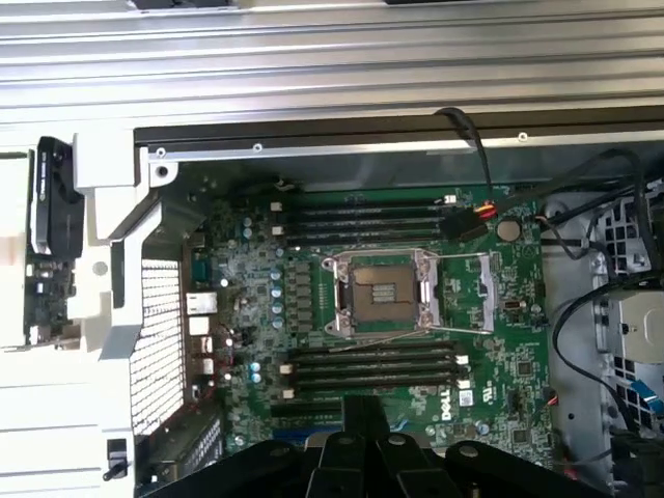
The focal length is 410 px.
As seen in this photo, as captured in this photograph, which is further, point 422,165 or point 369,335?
point 369,335

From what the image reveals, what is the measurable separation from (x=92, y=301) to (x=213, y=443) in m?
0.162

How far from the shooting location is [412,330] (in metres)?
0.356

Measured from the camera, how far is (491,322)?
0.993 feet

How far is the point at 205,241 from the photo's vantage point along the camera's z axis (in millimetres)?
342

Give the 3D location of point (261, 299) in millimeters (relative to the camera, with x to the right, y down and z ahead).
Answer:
(-61, 40, 359)

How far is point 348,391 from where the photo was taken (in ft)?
1.166

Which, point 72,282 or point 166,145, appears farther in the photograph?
point 72,282

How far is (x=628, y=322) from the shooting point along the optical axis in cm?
27.3

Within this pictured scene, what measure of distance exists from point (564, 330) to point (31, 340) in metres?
0.436

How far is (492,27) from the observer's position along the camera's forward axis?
1.282 ft

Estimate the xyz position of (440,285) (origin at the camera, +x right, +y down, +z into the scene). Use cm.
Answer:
(9.5, 2.8, 35.6)

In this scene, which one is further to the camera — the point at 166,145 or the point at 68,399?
the point at 68,399

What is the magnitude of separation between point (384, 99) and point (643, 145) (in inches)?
8.67

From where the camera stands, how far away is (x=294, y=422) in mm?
354

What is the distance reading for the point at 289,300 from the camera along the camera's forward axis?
1.176 feet

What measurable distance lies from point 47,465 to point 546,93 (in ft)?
1.890

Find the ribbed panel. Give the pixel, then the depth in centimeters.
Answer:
(332,62), 38.7 centimeters
